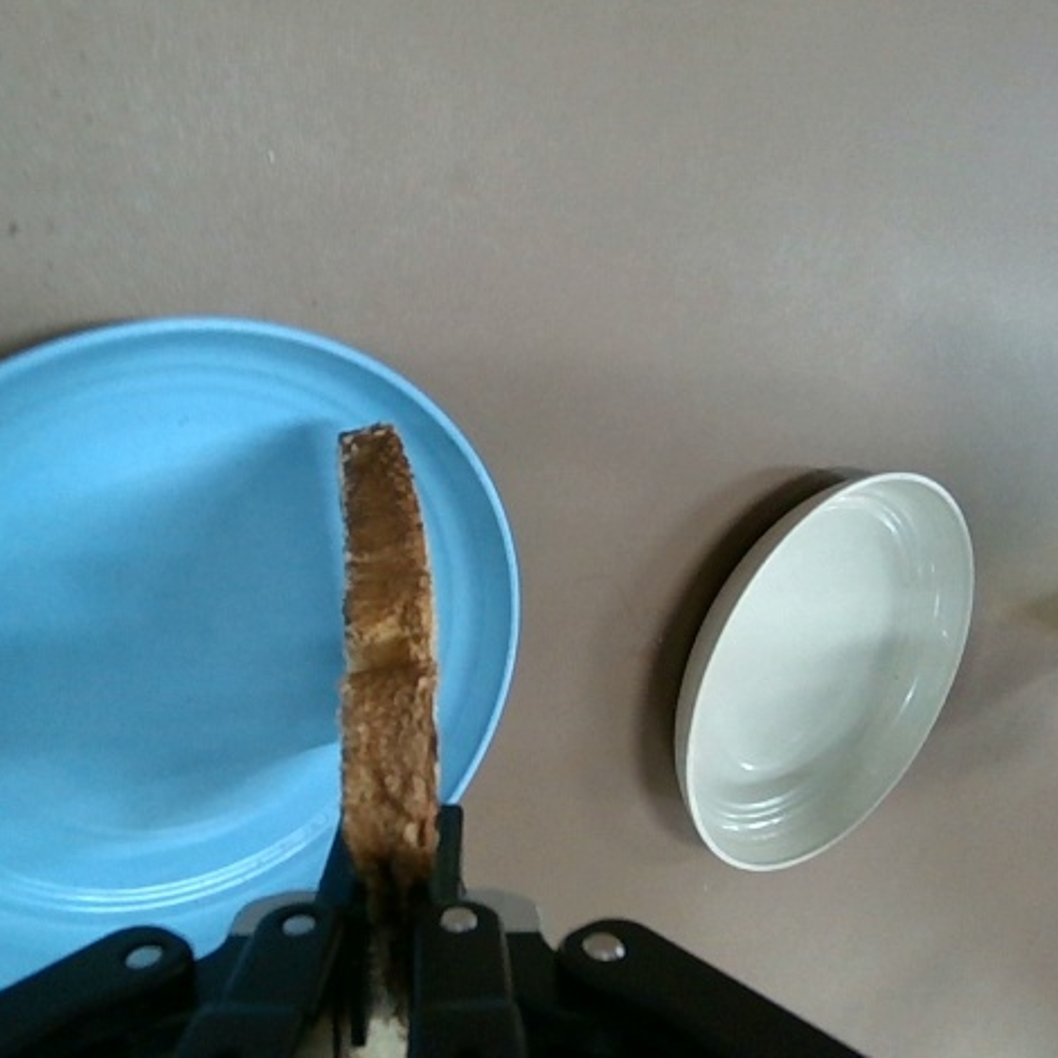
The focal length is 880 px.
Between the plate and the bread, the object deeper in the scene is the plate.
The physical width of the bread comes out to 1.5 centimetres.
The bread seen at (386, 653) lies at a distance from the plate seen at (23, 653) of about 13.2 centimetres.
